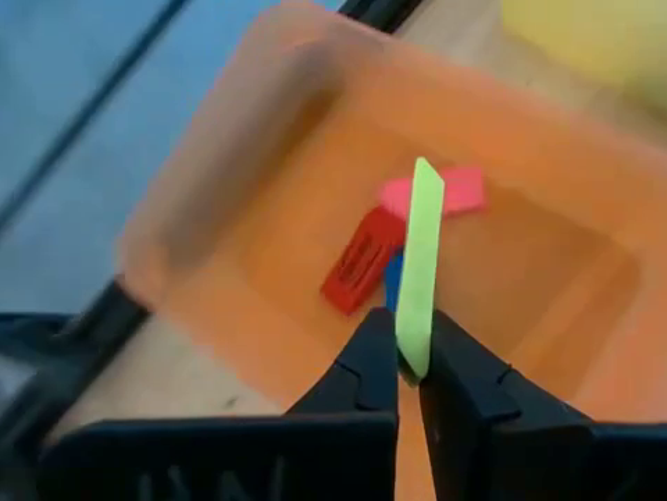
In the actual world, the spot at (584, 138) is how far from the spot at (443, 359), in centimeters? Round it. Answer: 16 cm.
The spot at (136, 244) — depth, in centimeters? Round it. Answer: 20 cm.
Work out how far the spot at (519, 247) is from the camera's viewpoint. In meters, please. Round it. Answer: 0.19 m.
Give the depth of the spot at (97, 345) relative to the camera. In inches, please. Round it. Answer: 10 in.
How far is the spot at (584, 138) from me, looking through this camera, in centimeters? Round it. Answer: 19 cm.
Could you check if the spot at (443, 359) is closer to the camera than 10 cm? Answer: Yes.
